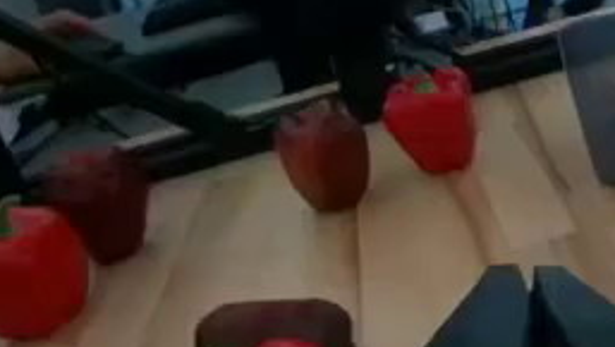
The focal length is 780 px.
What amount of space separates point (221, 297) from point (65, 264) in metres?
0.11

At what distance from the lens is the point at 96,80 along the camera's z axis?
0.77 meters

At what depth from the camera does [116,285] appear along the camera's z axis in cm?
58.8

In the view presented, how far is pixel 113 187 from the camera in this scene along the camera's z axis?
60.3 cm

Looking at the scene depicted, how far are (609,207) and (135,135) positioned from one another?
0.56 m

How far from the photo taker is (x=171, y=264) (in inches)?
23.34

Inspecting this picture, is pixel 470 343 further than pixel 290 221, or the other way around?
pixel 290 221

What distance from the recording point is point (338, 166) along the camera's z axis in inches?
22.00

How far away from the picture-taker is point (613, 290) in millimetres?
380

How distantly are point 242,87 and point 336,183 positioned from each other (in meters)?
0.53

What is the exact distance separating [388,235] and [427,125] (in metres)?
0.09

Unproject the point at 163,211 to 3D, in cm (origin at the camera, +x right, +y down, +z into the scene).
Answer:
(-11.8, 3.3, 70.0)

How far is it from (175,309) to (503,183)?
0.767ft

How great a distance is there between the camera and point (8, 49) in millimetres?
824

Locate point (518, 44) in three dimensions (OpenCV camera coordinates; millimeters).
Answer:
(214, -131, 767)

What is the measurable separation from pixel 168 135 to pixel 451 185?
356 millimetres

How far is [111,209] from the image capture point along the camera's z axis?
60.4 cm

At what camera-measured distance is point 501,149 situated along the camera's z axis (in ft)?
1.94

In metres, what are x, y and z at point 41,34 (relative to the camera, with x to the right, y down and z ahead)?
(-0.235, -0.126, 0.763)
